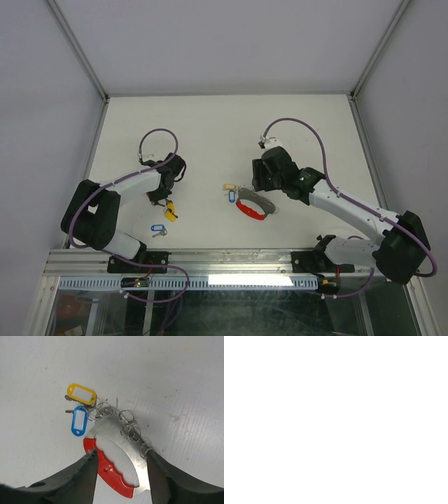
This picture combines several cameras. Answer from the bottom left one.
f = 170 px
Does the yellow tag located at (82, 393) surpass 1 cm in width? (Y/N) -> Y
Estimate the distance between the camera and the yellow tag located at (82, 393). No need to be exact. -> 26 cm
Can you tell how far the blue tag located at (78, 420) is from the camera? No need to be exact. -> 27 cm
